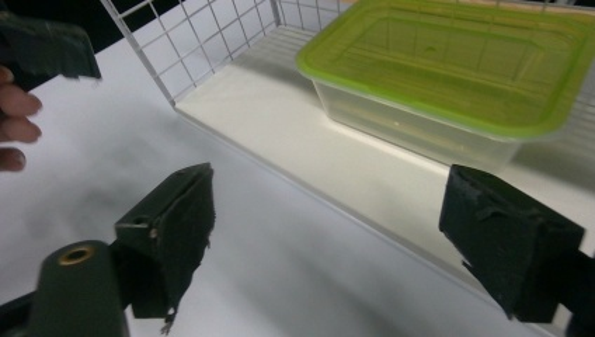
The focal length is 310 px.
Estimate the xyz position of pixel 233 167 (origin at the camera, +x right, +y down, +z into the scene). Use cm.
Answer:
(-5.0, 0.0, 24.2)

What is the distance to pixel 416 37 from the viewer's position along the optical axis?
0.769ft

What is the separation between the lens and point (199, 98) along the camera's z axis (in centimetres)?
28.3

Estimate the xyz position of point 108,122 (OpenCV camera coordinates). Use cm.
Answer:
(-19.3, -4.7, 31.2)

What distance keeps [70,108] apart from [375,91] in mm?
348

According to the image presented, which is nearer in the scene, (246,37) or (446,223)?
(446,223)

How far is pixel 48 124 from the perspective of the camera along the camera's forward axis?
13.05 inches

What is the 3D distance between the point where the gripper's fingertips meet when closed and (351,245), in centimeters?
8.6

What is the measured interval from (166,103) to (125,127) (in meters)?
0.046

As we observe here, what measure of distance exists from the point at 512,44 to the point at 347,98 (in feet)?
0.379

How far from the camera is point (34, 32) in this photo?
0.139 m

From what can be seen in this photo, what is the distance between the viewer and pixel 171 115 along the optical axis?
29.9 cm

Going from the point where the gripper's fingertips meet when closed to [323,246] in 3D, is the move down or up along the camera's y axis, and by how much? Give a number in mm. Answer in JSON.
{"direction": "down", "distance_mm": 41}

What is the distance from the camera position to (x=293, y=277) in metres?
0.179

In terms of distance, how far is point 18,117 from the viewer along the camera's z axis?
0.171 meters

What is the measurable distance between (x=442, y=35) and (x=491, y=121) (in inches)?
4.47

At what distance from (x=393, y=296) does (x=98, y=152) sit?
28.0cm

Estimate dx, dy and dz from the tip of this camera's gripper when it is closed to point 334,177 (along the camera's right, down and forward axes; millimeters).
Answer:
(16, 0, 88)

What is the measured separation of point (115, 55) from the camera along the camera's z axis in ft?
1.328

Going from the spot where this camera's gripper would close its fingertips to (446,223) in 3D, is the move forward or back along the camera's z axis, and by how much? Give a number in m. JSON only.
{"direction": "back", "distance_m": 0.026}

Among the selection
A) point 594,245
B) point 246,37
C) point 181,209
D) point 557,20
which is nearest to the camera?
point 181,209

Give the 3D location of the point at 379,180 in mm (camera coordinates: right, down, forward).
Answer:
(52, 8, 192)

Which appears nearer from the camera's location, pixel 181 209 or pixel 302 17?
pixel 181 209

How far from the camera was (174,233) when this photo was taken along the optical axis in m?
0.067

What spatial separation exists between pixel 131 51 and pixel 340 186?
36.6 centimetres

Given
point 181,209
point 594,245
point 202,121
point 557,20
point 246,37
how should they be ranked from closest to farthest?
point 181,209, point 594,245, point 557,20, point 202,121, point 246,37
